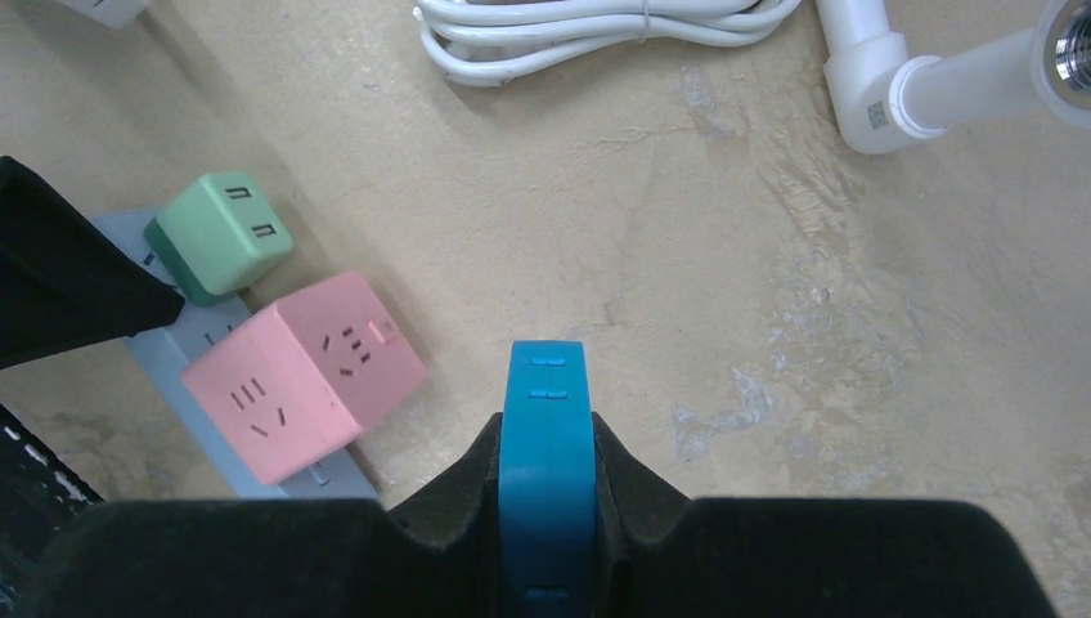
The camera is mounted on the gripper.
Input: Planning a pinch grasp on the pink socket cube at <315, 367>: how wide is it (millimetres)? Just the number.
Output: 81
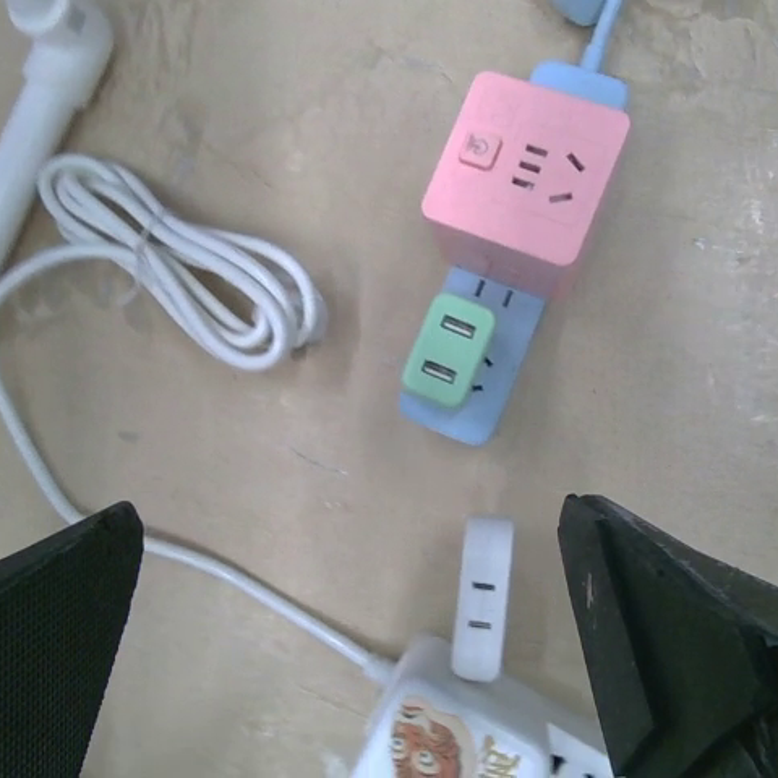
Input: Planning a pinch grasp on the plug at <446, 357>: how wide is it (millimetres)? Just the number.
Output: 26
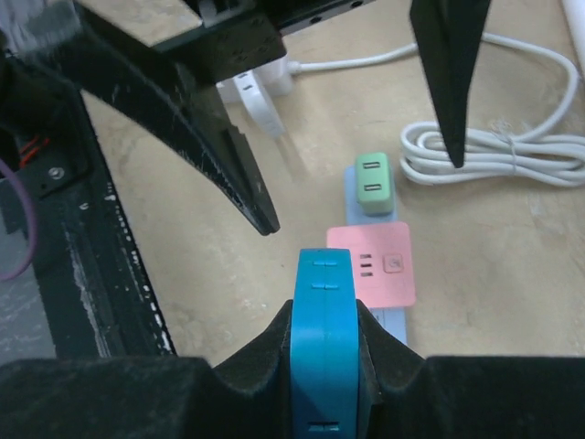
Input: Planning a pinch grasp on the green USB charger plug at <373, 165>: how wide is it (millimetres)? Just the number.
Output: 27
